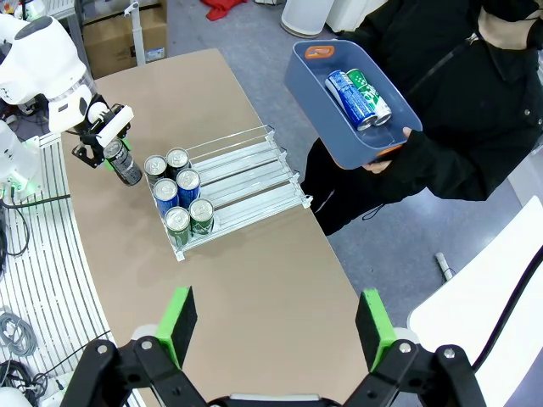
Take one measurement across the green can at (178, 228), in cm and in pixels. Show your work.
Real span ≈ 4.7 cm
Edge pixels: (166, 228), (189, 228)
Span in pixels = 189 - 166 = 23 px
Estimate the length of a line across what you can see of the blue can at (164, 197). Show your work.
Real span ≈ 4.8 cm
Edge pixels: (155, 200), (177, 194)
Span in pixels = √((177 - 155)² + (200 - 194)²) = 23 px
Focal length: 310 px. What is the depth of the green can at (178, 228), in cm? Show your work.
Depth = focal length · real span / span in pixels = 310 · 4.7 / 23 = 63.3 cm
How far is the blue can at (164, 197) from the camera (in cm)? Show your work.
Depth = focal length · real span / span in pixels = 310 · 4.8 / 23 = 64.7 cm
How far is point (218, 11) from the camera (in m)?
2.319
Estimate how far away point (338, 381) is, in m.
0.669
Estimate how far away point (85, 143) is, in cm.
49.0
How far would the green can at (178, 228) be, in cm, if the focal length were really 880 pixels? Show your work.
Depth = focal length · real span / span in pixels = 880 · 4.7 / 23 = 179.8 cm
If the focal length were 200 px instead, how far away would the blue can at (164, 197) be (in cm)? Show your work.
Depth = focal length · real span / span in pixels = 200 · 4.8 / 23 = 41.7 cm
